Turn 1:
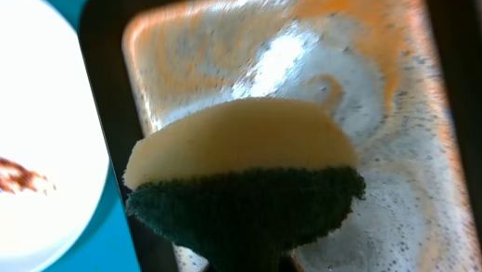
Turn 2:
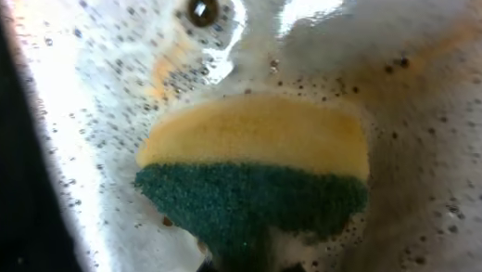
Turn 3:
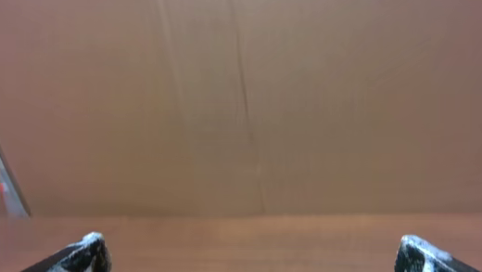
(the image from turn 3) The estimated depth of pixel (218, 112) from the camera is 25.7 inches.
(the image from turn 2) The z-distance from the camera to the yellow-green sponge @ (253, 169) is 2.8 inches.
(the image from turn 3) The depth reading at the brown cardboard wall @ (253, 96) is 24.4 inches.
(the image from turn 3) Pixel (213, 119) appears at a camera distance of 25.9 inches.
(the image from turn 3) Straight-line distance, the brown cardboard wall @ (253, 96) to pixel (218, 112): 3.4 inches.
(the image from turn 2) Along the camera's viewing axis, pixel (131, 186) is 3.6 inches out.
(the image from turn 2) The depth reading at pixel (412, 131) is 2.8 inches.
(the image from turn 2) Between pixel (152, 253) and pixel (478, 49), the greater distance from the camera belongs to pixel (152, 253).
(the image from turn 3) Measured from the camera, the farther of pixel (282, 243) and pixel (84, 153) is pixel (84, 153).
